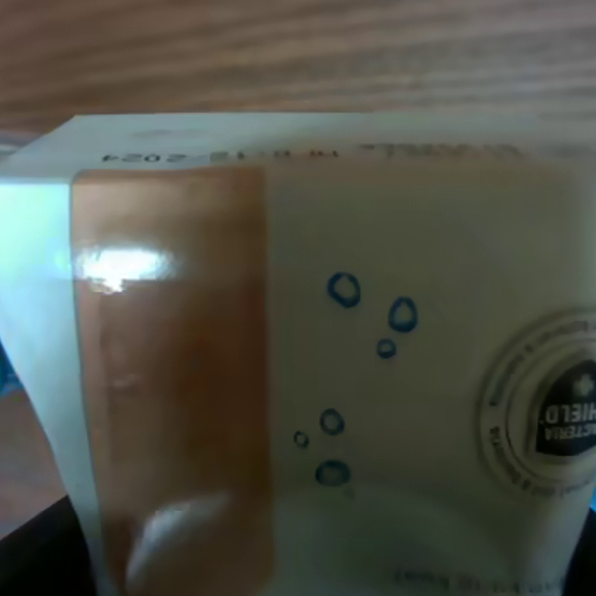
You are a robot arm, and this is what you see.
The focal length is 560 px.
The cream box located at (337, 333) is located 4.4 cm from the end effector's fingertips.
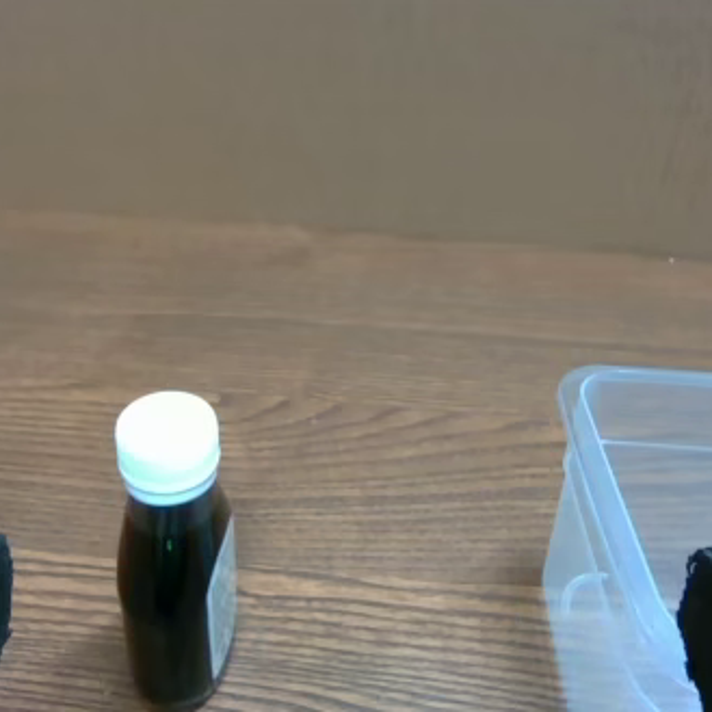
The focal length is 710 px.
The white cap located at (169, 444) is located 11.6 cm from the end effector's fingertips.
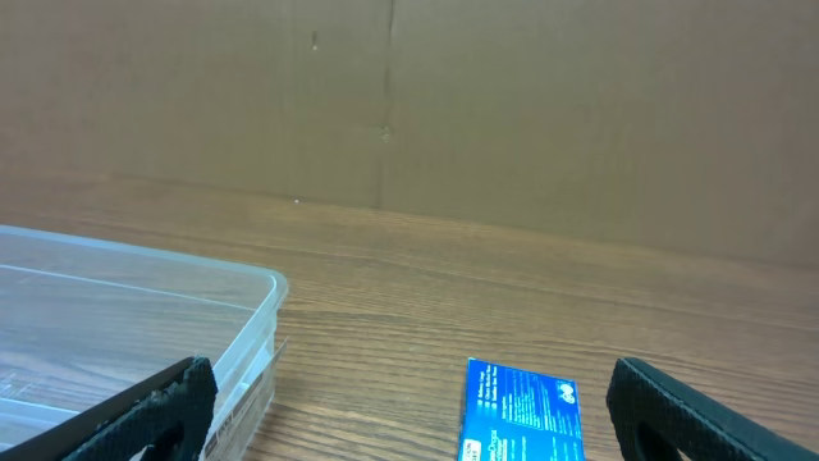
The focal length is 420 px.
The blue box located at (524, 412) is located 22.1 cm from the end effector's fingertips.
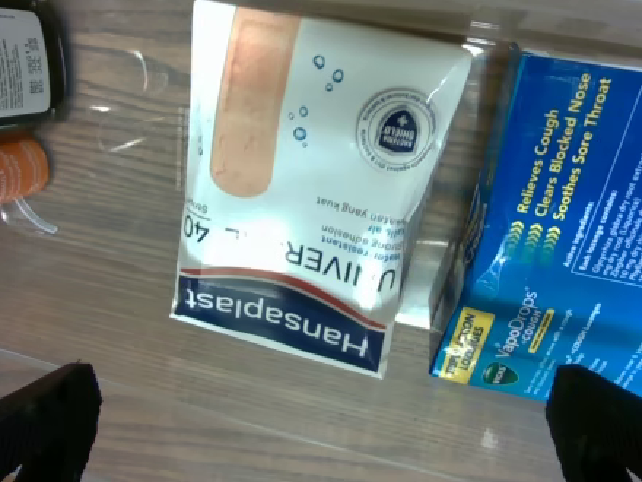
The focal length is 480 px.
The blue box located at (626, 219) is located 9.5 cm from the end effector's fingertips.
